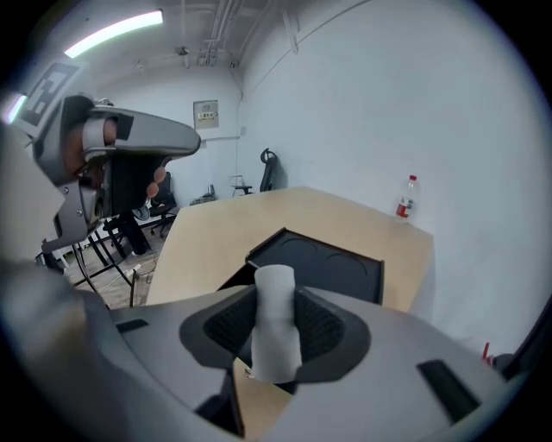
Camera-to-spot at <251, 210> range? Roughly is fine. Approx. 0.7 m.
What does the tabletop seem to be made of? Light-coloured wood or wood laminate
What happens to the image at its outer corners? The corners fade to black, as with a fisheye lens.
Give the depth of the spot at <248, 205> relative to the camera. Roughly is fine. Approx. 0.7 m.
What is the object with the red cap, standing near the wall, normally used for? Holding a drink
How far does the spot at <217, 164> lie from the point of view of this shot? Roughly is fine. Approx. 2.4 m.
